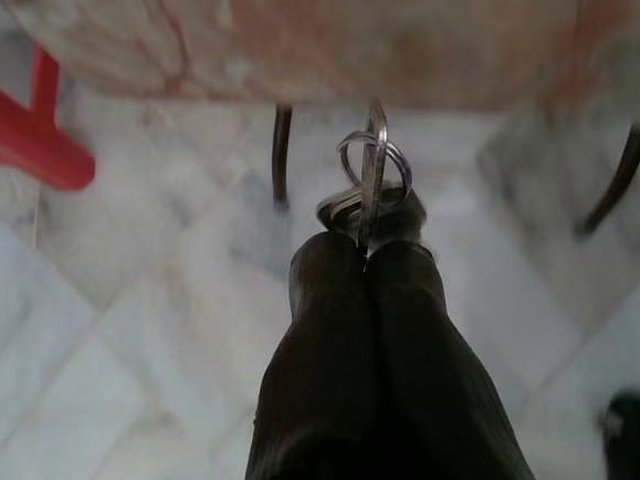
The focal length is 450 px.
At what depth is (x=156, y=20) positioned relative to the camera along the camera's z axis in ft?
1.252

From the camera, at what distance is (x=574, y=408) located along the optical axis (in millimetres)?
633

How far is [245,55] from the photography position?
0.417 meters

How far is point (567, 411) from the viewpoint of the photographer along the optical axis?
634 mm

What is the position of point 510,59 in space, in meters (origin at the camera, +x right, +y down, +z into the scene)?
(0.162, -0.154, 0.379)

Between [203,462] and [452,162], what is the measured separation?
23.84 inches

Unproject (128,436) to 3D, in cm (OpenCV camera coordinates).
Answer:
(-29.7, 30.5, 69.1)

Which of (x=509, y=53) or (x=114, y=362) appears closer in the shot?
(x=509, y=53)

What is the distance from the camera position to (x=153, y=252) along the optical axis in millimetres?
736

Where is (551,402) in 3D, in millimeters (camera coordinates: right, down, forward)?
(335, 236, 638)

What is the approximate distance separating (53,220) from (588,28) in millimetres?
799

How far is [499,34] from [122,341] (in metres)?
0.667

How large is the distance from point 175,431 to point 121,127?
0.519 m

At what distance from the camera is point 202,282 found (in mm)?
718

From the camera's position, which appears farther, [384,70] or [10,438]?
[10,438]

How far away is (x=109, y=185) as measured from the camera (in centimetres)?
77.0

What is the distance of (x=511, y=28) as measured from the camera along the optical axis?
0.345m

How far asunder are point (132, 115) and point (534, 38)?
670mm

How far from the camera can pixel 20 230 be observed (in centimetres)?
77.3

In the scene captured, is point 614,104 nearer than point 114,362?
Yes

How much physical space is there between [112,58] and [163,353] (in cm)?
44.5
